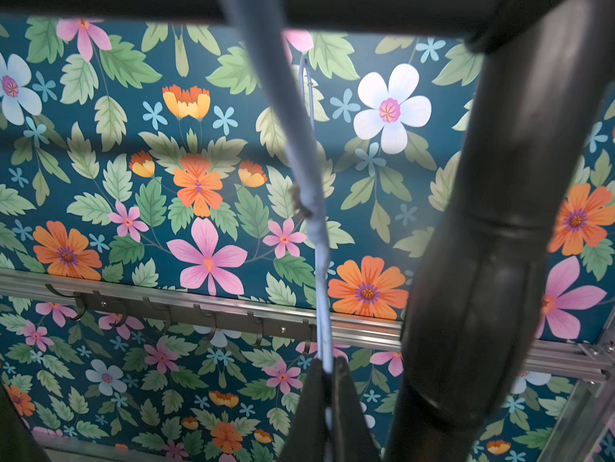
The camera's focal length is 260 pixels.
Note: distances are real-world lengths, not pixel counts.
dist pixel <35, 383> to pixel <125, 184> - 524 millimetres
range to pixel <385, 139> - 301 millimetres
3D dist pixel <601, 154> to pixel <80, 139> - 646 millimetres
depth to pixel <118, 259> - 440 millimetres
d(pixel <385, 139>, pixel <118, 259>) - 448 millimetres
pixel <35, 383> camera distance - 590 millimetres
